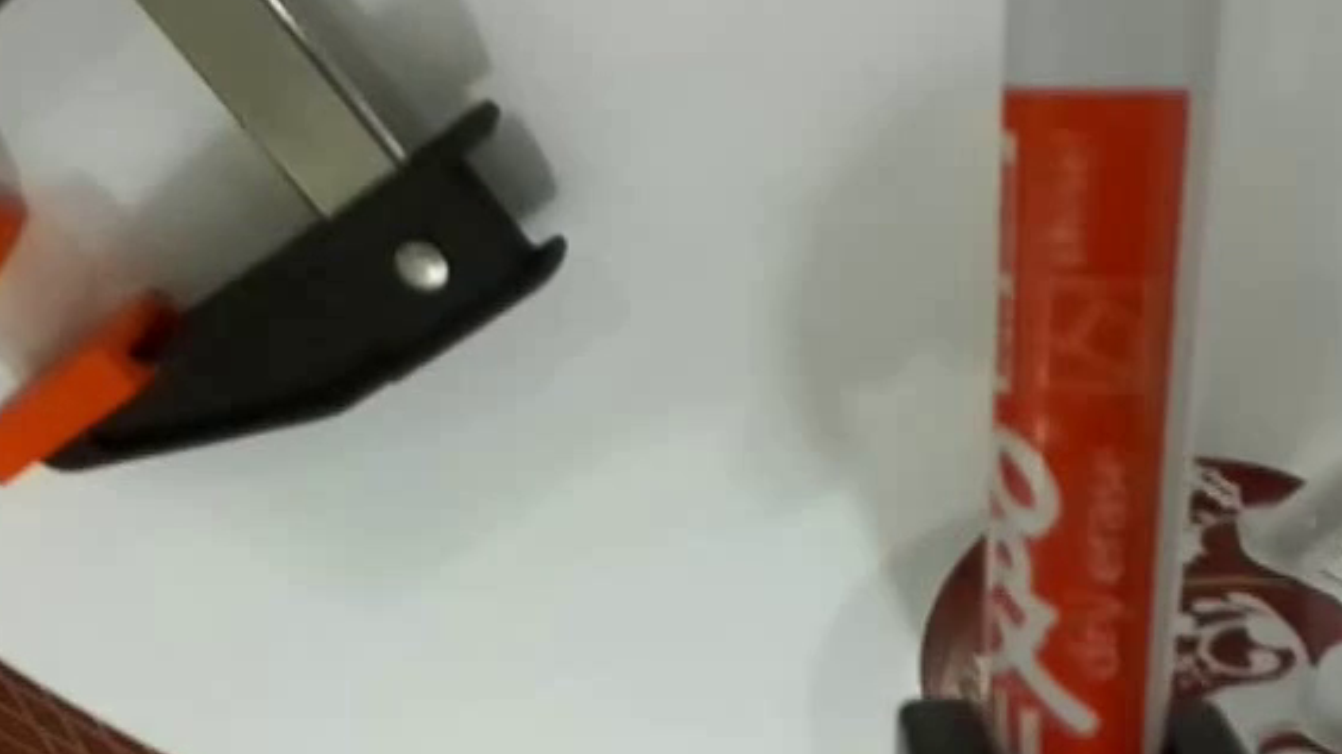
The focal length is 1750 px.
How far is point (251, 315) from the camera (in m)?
0.280
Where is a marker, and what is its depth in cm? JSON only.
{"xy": [1100, 455], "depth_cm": 14.5}
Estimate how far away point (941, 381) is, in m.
0.298
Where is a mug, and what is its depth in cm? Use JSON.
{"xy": [1243, 638], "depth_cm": 25.1}
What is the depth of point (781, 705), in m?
0.344
